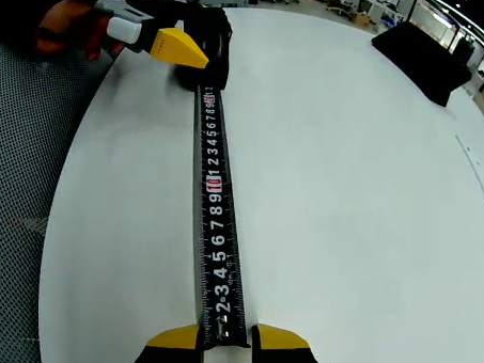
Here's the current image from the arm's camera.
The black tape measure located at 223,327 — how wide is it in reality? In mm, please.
24 millimeters.
